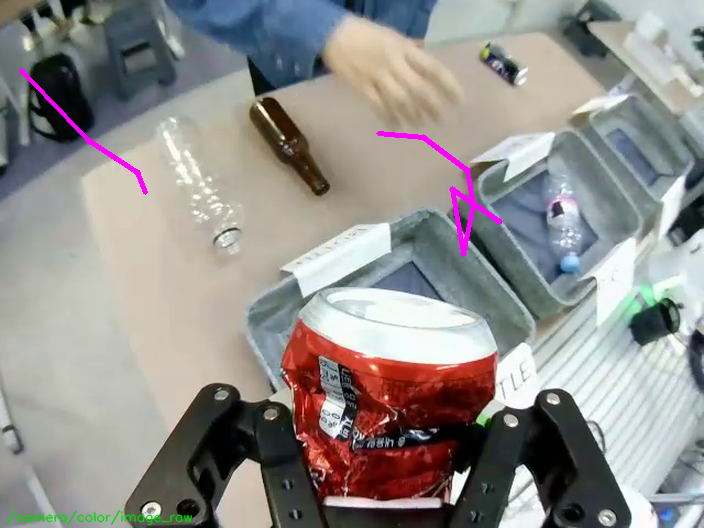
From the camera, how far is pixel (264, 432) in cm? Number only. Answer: 9.8
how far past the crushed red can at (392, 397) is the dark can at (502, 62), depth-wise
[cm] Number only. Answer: 66.0
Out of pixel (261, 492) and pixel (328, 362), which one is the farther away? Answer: pixel (261, 492)
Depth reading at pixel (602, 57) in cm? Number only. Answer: 266.1
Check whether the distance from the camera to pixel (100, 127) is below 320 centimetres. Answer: Yes.
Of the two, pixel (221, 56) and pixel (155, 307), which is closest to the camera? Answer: pixel (155, 307)
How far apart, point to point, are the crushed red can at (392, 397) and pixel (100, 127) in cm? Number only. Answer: 215.8
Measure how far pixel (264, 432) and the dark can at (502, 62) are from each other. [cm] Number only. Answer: 90.0
